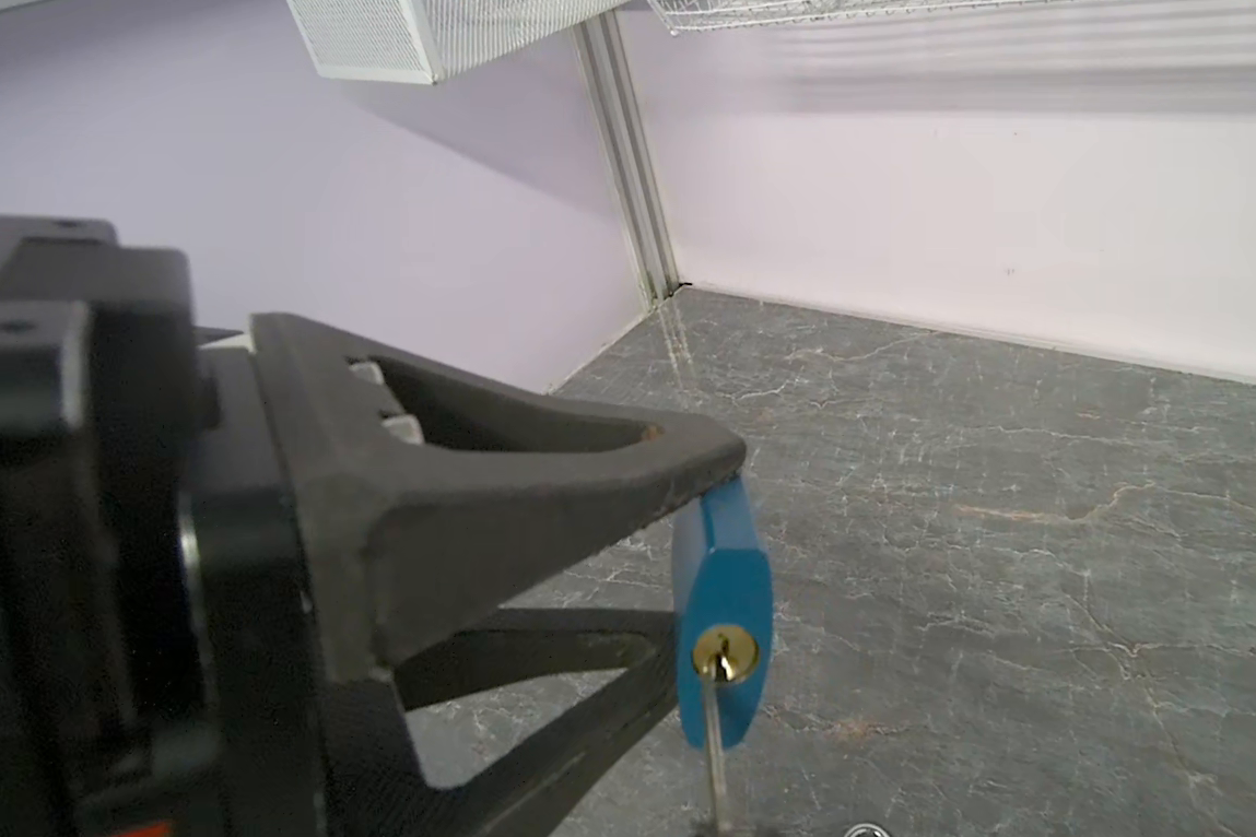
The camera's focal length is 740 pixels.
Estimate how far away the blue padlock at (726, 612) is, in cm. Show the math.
Physical size ≈ 1.5 cm
Opposite edges: (677, 614), (772, 611)
Size in pixels = √((772 - 677)² + (614 - 611)²) = 95 px
Depth = focal length × physical size / size in pixels = 740 × 1.5 / 95 = 11.7 cm
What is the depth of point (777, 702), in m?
0.411
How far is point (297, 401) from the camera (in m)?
0.089
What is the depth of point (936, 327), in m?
0.663
